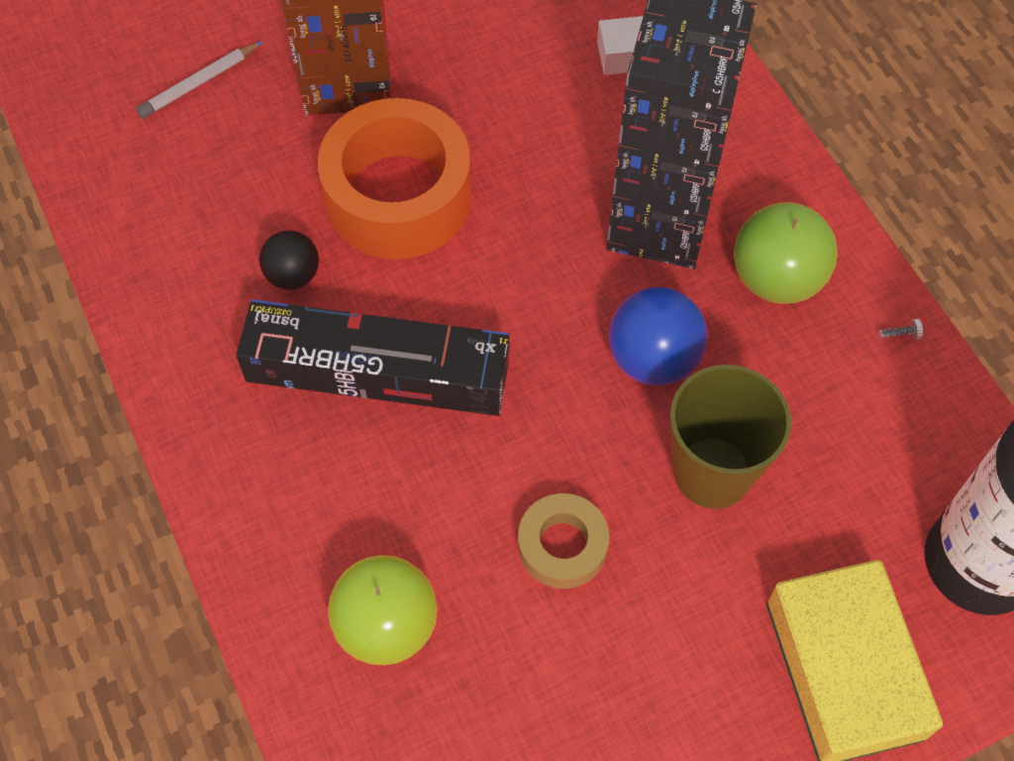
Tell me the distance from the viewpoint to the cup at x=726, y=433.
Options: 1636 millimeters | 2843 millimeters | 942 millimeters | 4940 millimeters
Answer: 942 millimeters
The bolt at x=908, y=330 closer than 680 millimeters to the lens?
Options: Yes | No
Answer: No
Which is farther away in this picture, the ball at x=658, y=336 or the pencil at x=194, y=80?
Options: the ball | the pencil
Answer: the pencil
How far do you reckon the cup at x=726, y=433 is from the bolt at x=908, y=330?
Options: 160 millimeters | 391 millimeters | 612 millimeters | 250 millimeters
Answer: 160 millimeters
